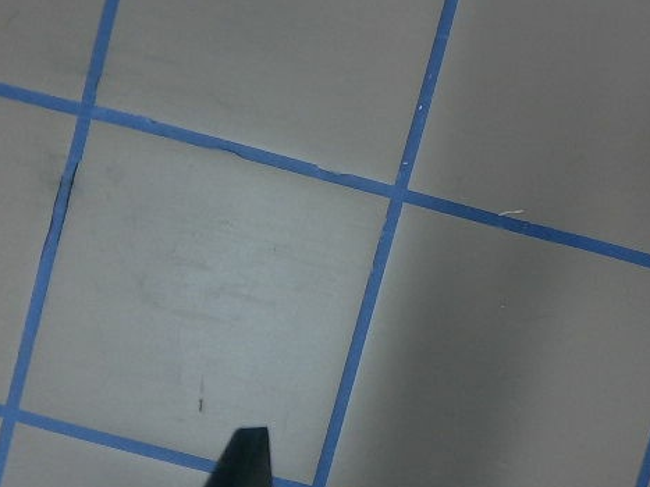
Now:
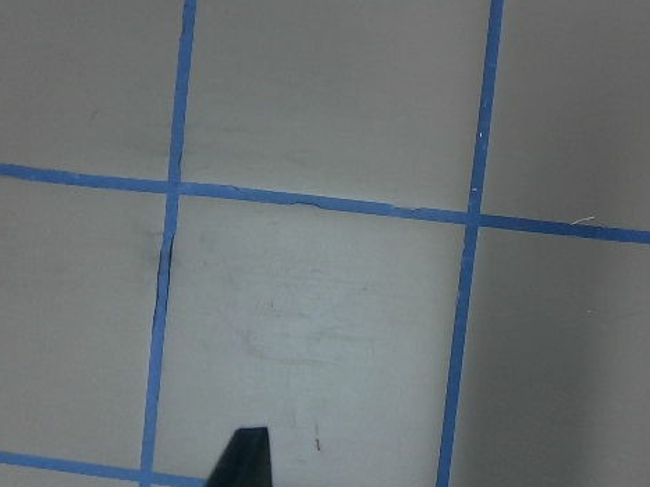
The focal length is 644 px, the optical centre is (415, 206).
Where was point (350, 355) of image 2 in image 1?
[248, 316]
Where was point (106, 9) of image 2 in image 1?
out of view
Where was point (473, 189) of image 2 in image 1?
[404, 163]
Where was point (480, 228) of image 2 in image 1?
[405, 204]
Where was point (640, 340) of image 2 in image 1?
[550, 343]
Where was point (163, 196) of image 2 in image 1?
[73, 118]
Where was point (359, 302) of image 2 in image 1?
[267, 262]
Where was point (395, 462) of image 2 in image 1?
[280, 434]
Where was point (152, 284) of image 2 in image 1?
[47, 210]
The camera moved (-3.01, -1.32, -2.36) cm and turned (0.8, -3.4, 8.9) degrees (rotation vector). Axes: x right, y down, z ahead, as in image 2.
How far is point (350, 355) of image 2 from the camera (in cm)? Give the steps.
Same point in image 1: (248, 316)
Lens distortion: small
Without the rotation = (248, 316) rotated by (-0.8, 3.4, -8.9) degrees = (307, 345)
Parallax in x = 307 − 350 = -43 px
Pixels from centre = 307 − 415 = -108 px
Depth = (focal length × move right − pixels from centre × move ahead) ÷ parallax = (644 × (-3.01) − (-108) × (-2.36)) ÷ (-43) = (-1938.44 − 254.88) ÷ (-43) = -2193.32 ÷ (-43) = 51.0 cm
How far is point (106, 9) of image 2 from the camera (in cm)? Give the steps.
Same point in image 1: out of view, so can't triangulate
Depth by eye ≈ 51.5 cm
